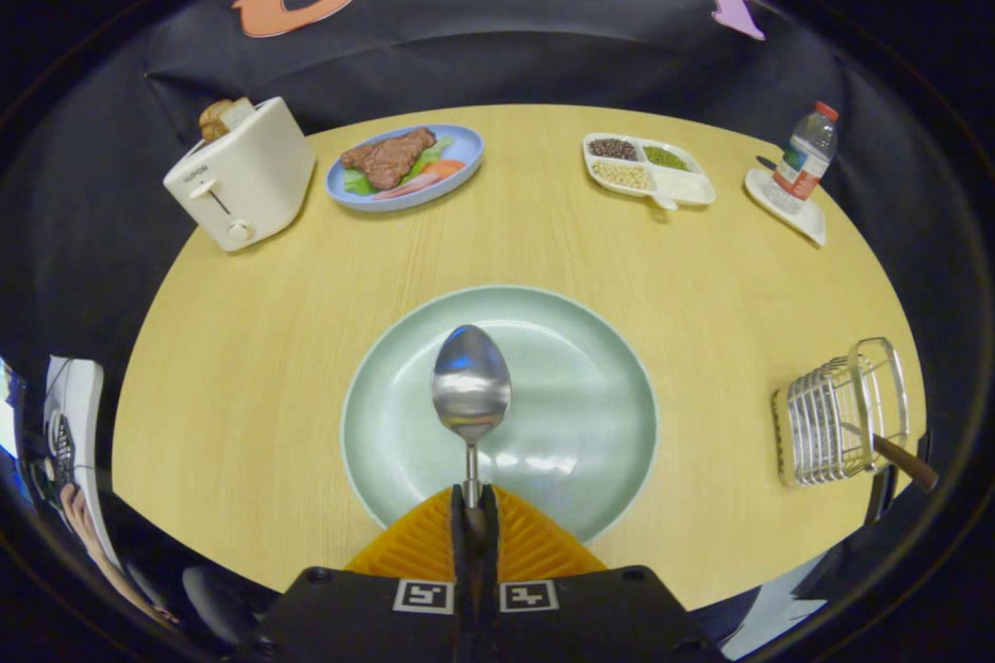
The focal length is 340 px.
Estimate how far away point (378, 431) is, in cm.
21.8
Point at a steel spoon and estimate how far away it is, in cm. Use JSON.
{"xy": [471, 385], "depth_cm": 16.3}
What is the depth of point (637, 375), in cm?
21.0
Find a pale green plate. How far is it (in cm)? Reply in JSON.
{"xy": [566, 452], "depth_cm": 20.8}
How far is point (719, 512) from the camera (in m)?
0.174
